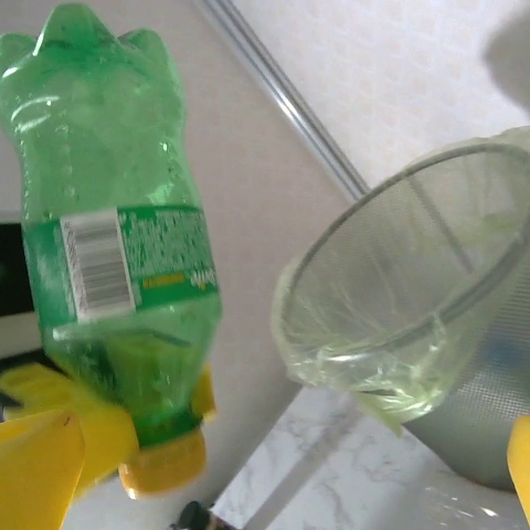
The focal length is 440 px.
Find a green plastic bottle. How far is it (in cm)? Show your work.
Location: (91, 110)
Edge pixels: (25, 241), (200, 208)
Span in the image = sqrt((200 - 25)^2 + (241 - 208)^2) = 178 px
Physical span: about 5.5 cm
Distance = focal length * physical span / span in the image = 440 * 5.5 / 178 = 13.6 cm
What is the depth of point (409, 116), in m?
0.70
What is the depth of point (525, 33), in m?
0.49
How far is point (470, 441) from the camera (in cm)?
38.0
